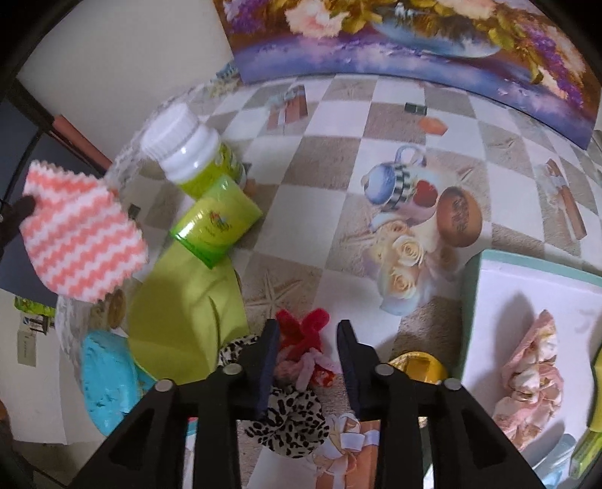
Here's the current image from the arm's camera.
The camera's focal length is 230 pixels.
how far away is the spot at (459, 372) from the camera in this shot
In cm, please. 9.6
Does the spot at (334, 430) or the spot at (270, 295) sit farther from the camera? spot at (270, 295)
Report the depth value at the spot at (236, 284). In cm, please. 18.0
